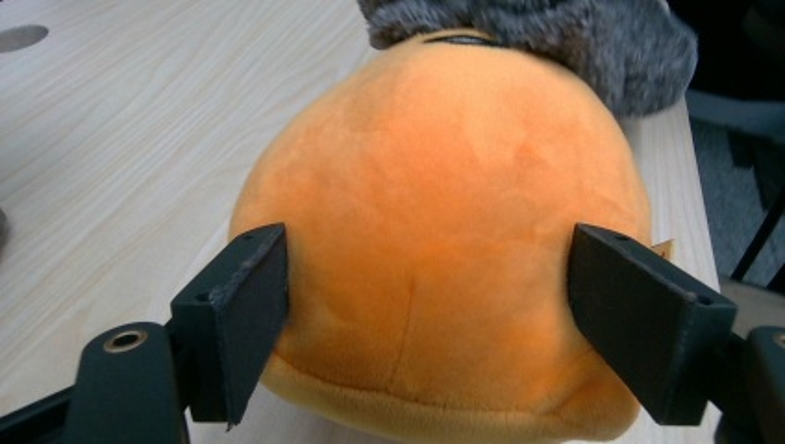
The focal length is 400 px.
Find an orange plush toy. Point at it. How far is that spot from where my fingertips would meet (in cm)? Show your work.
Where the fingertips would meet: pixel (426, 248), depth ≈ 11.4 cm
Orange plush toy: pixel (432, 178), depth ≈ 8.5 cm
Ahead = object depth − fingertip depth = 8.5 − 11.4 = -2.9 cm
Right of the fingertips ≈ -0.1 cm
Down from the fingertips ≈ -1.7 cm
Total distance = √(ahead² + right² + down²) = √((-2.9)² + (-0.1)² + (-1.7)²) = 3.4 cm
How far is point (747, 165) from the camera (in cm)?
114.8
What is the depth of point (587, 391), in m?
0.09
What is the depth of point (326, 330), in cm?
9.1
